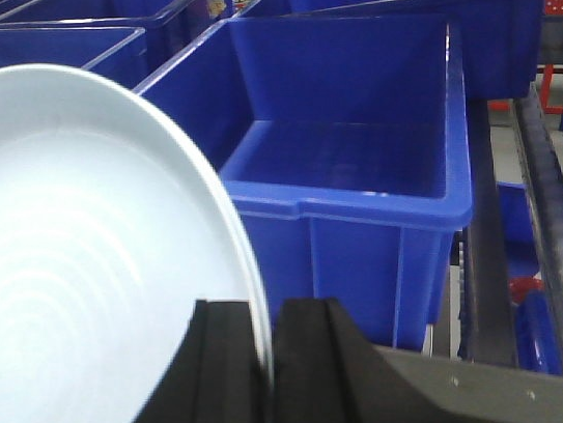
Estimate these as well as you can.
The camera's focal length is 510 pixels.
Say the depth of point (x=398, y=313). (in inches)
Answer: 15.9 inches.
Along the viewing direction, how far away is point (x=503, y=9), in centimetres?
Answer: 68.8 centimetres.
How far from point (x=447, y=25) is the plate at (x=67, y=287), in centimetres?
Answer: 62.6 centimetres.
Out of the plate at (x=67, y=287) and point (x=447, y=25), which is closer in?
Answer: The plate at (x=67, y=287).
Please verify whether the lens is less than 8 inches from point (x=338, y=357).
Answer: Yes.
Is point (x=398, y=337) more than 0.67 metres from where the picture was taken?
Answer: No.
